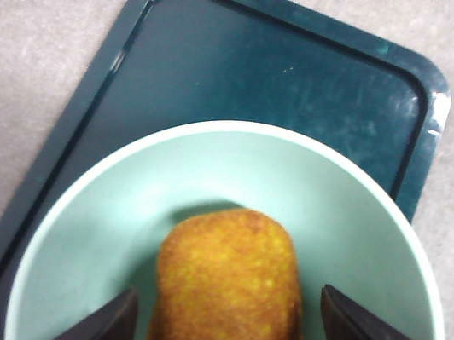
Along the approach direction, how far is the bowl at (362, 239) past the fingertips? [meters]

0.012

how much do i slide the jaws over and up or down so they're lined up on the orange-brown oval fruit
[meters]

left 0.002, down 0.000

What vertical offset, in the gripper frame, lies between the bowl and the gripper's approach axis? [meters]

up 0.015

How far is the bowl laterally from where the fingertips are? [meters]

right 0.043

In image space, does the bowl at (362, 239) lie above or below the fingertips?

above

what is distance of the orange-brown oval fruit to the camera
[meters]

0.119

